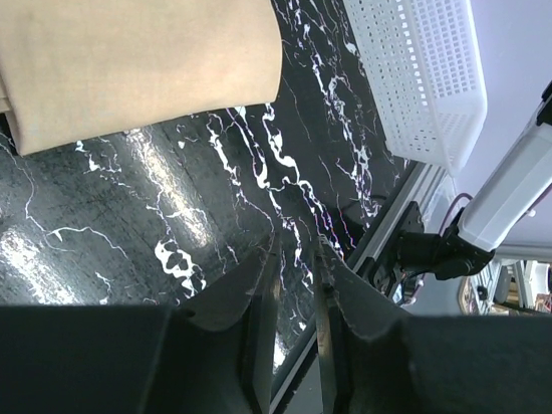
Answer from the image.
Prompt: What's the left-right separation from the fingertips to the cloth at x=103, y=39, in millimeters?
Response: left by 129 mm

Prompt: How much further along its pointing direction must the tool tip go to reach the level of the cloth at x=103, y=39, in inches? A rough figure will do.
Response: 6 in

